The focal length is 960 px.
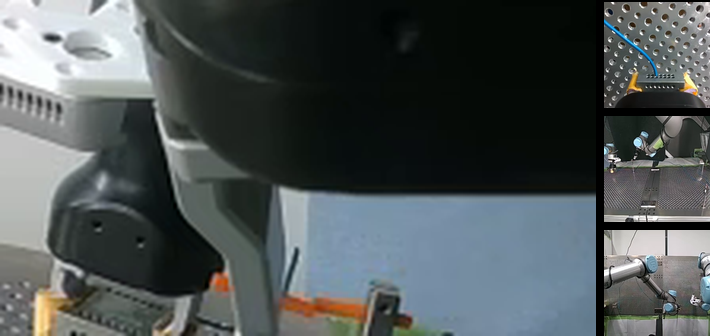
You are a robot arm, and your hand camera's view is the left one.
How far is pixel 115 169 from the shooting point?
1.255 ft

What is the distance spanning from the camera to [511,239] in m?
0.891

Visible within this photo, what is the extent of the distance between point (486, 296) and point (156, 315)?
0.448 meters

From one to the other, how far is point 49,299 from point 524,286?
0.506 meters

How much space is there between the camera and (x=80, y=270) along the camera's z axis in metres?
0.397

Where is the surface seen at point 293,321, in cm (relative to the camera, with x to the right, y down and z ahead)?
(-0.4, 10.2, 63.9)

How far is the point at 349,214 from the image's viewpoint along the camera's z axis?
2.994ft

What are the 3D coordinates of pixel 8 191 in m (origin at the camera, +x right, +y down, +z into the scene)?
(-0.323, 0.028, 1.113)

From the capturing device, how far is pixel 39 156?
110.6 cm

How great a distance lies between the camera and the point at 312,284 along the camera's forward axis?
79.7 cm

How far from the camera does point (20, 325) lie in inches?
21.33

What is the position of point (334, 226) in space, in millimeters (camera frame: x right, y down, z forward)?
(33, 54, 889)

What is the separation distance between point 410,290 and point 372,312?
619 millimetres

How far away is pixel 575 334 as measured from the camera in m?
0.758

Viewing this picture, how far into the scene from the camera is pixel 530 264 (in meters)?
0.853
